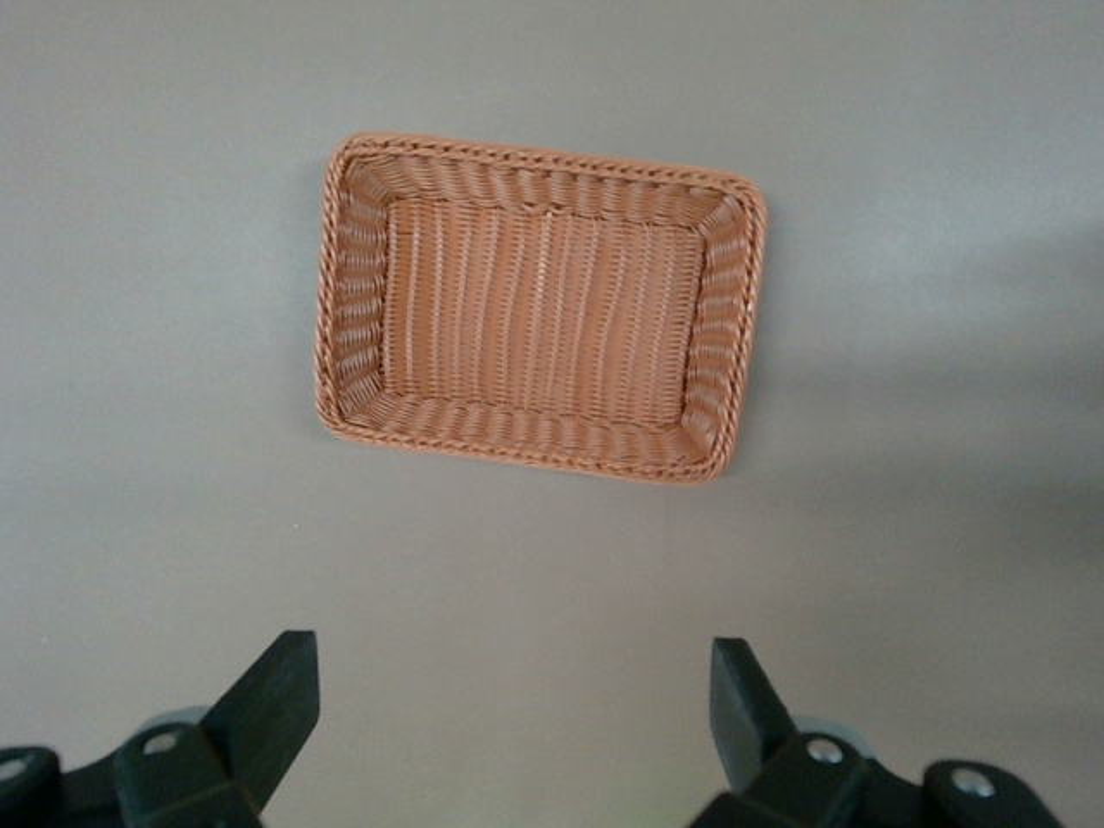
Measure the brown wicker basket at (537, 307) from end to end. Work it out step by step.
Real size ≈ 34.6 cm
Edges: (319, 284), (751, 334)
Size in pixels = √((751 − 319)² + (334 − 284)²) = 435 px
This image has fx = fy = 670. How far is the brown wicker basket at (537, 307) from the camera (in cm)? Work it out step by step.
Distance from the camera = focal length × real size ÷ size in pixels = 670 × 34.6 ÷ 435 = 53.3 cm
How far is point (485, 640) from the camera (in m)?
0.639
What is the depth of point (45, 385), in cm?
62.3
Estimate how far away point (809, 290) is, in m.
0.572
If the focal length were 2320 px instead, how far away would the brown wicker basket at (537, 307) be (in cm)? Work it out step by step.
Distance from the camera = focal length × real size ÷ size in pixels = 2320 × 34.6 ÷ 435 = 184.5 cm
